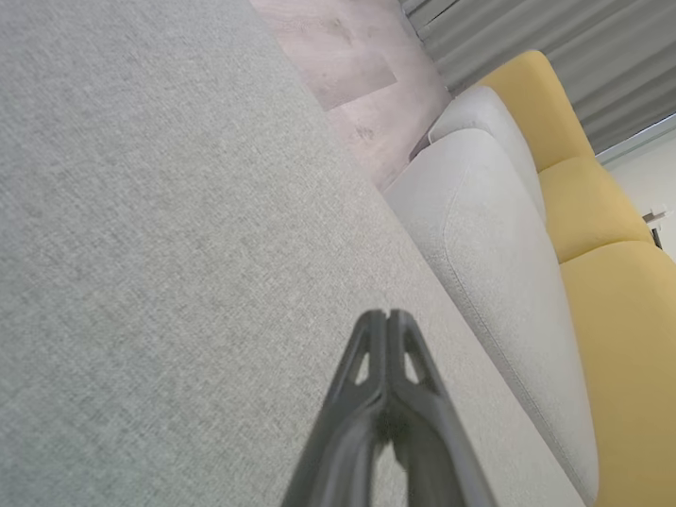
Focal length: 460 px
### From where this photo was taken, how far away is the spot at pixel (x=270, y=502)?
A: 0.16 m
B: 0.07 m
A

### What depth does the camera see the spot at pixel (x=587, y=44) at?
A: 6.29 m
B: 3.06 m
B

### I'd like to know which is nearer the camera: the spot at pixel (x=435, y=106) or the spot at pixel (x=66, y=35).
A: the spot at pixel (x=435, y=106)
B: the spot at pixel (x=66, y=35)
B

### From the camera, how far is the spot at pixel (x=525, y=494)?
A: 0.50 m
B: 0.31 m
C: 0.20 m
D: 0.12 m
B

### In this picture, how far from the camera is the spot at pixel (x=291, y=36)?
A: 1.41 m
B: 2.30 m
A

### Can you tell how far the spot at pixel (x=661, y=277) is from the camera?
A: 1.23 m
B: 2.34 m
A

